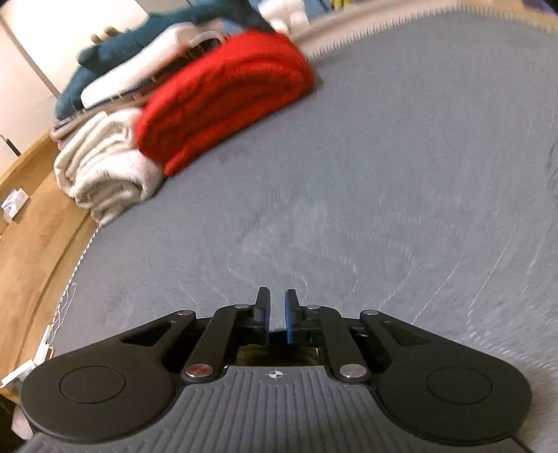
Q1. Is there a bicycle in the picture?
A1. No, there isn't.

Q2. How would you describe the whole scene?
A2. A broad, flat grey fabric surface, like a covered bed, fills most of the view. Folded red, whitish and dark blue textiles lie along its far left edge, beside a strip of wood-coloured material. The black parts of a gripper stretch across the bottom of the frame.

Q3. distance camera point (281, 52)
Roughly is fine.
A3. 57 centimeters

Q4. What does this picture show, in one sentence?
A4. A black gripper is held over a wide grey fabric surface, with a pile of folded cloths in red, white and dark blue near the top left.

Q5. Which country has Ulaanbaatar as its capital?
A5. Mongolia

Q6. Depth ordering question: the folded red blanket at (223, 94) in front of the cream blanket at (101, 167) relative to the camera? True or false?
A6. True

Q7. The mattress at (383, 209): less than 17 centimeters from camera? True or false?
A7. False

Q8. From this vantage point, how far off is point (182, 136)? Roughly is fine.
A8. 75 centimeters

